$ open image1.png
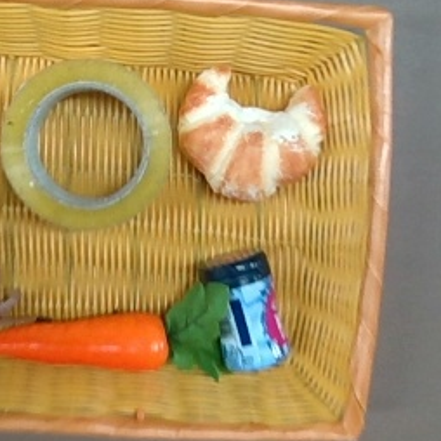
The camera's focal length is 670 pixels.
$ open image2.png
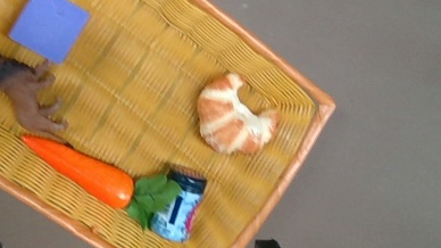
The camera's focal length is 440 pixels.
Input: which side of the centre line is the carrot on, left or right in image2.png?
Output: left
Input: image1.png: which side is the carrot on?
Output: left
